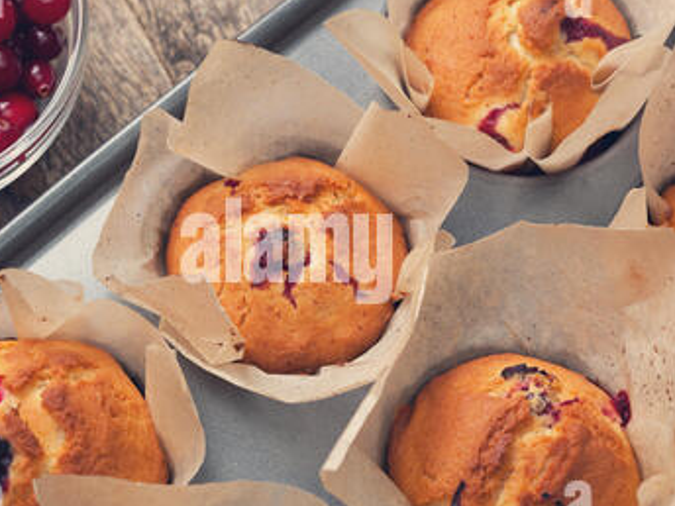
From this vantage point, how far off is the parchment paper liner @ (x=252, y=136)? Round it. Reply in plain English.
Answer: It's 46 cm away.
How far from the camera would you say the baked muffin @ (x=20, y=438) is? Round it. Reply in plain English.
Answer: 42 cm.
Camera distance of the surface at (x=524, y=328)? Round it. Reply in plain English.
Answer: Somewhere near 46 cm.
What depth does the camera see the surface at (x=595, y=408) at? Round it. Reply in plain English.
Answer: About 44 cm from the camera.
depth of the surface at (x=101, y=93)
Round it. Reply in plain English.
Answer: I'd say 52 cm.
